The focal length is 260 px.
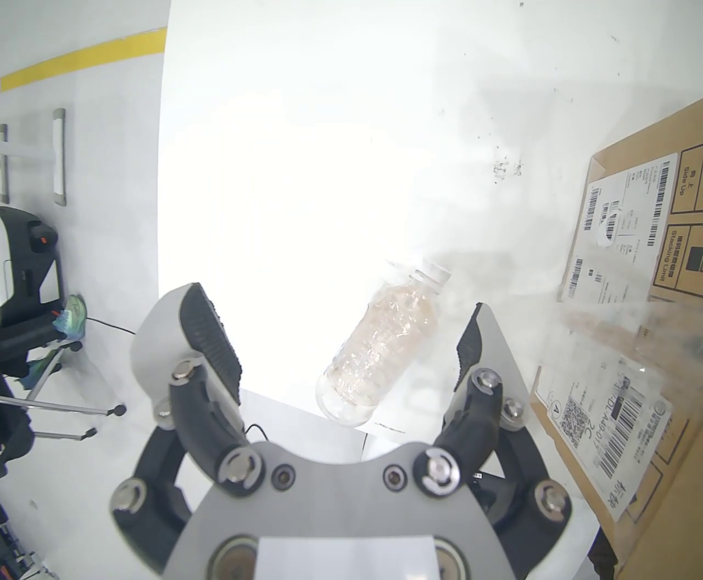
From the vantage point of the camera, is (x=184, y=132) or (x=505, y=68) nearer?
(x=505, y=68)

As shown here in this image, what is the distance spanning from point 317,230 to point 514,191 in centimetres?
19.3

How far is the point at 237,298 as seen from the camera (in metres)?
0.338

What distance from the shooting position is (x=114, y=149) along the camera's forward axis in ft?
3.733

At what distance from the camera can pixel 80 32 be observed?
1.071 m

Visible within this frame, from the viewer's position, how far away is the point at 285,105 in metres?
0.273

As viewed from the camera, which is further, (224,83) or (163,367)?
(224,83)

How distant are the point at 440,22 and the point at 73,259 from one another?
191.2cm

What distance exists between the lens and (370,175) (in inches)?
10.33

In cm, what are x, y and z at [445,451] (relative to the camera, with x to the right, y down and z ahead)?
(2.6, 3.9, 6.4)

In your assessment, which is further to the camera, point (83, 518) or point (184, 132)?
point (83, 518)

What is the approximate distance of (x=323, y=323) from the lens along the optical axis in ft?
1.014

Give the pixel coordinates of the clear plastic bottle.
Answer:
(379, 351)

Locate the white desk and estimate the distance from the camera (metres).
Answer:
(329, 165), 0.272 metres

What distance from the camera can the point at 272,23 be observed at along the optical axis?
259mm

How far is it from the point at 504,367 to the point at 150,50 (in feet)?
5.344

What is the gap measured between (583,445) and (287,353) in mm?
285

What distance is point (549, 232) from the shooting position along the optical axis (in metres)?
0.227

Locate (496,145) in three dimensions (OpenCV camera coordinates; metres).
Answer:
(0.138, -0.131, 0.226)
